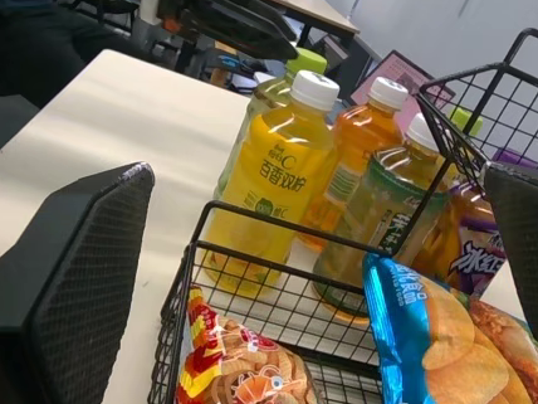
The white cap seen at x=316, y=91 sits 31.9 cm from the camera.
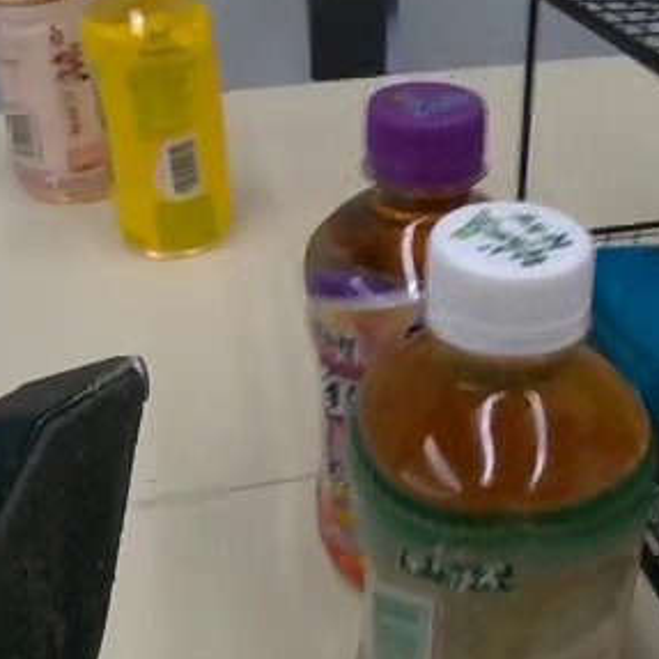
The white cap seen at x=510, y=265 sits 15.6 cm from the camera.
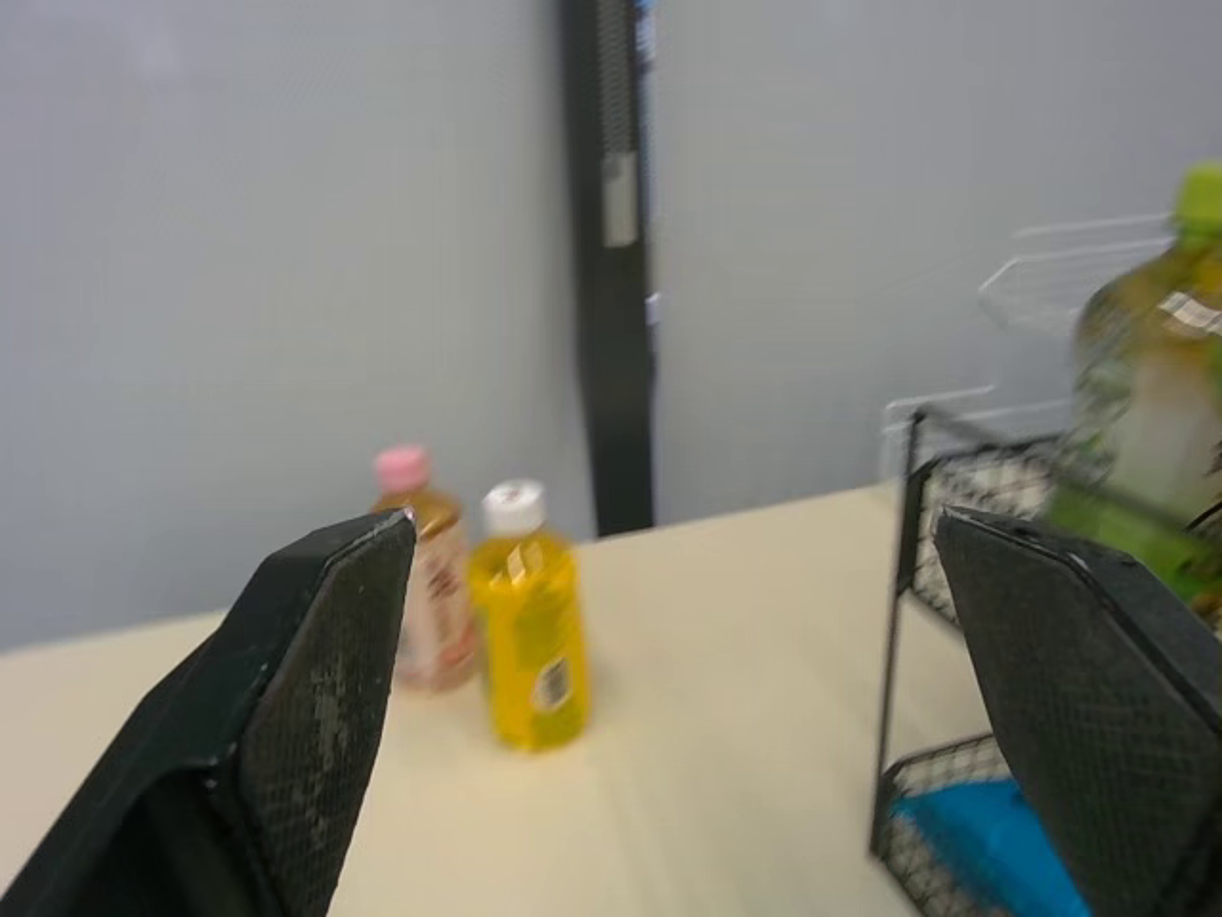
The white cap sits 39.9 cm from the camera.
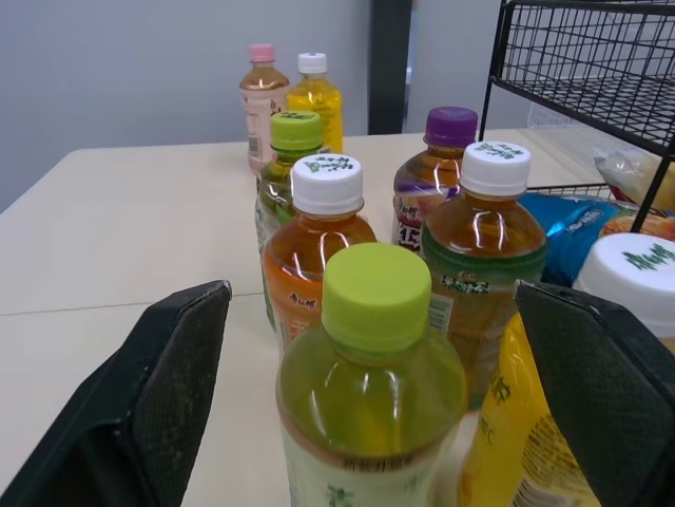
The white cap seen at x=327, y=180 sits 16.6 cm from the camera.
